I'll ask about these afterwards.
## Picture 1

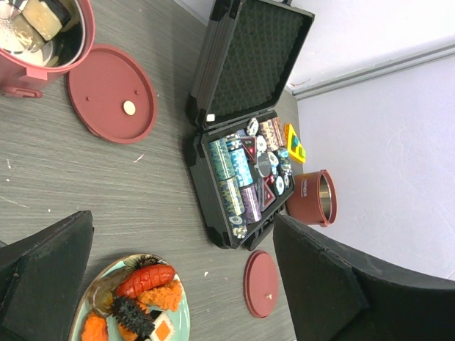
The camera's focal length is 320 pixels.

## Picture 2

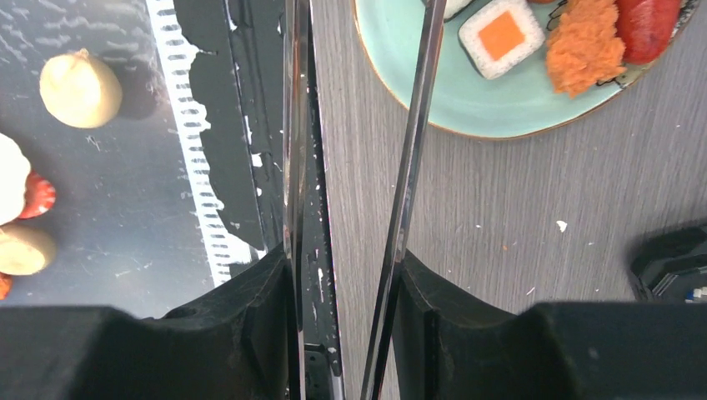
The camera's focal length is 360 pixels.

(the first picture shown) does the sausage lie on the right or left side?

left

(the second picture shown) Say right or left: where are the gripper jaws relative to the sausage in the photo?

left

